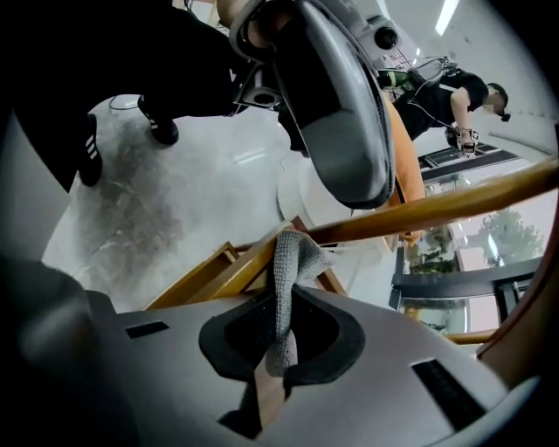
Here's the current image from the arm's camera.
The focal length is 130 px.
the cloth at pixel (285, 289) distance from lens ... 93mm.
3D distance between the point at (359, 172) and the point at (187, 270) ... 516mm.
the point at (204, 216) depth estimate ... 444mm.
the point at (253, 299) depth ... 82mm.
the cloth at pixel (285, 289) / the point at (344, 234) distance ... 65mm.
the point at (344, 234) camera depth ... 104mm.
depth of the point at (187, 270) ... 375mm.
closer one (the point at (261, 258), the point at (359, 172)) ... The point at (359, 172).
